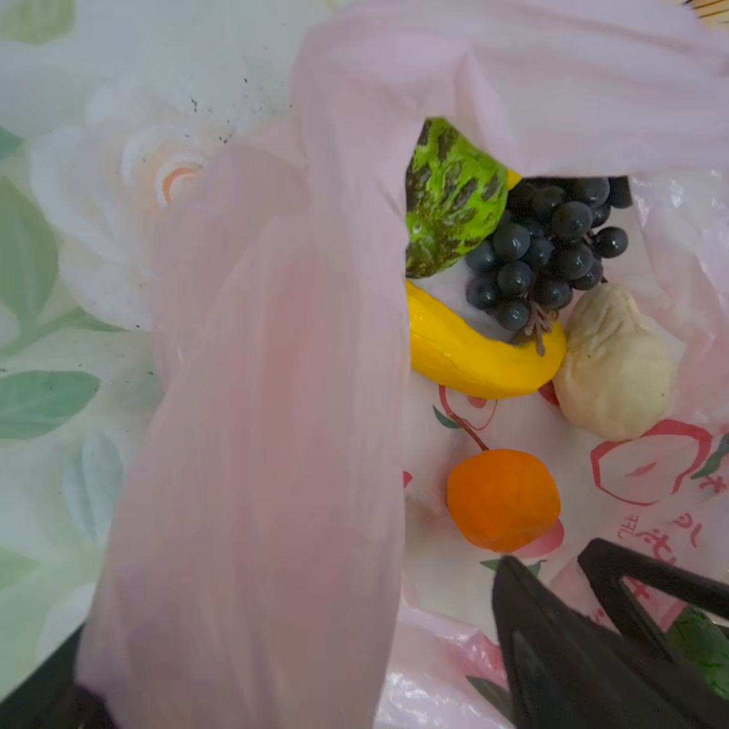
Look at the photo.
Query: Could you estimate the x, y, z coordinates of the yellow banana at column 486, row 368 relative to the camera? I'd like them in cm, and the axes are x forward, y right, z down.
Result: 22.1, 8.3, 0.8
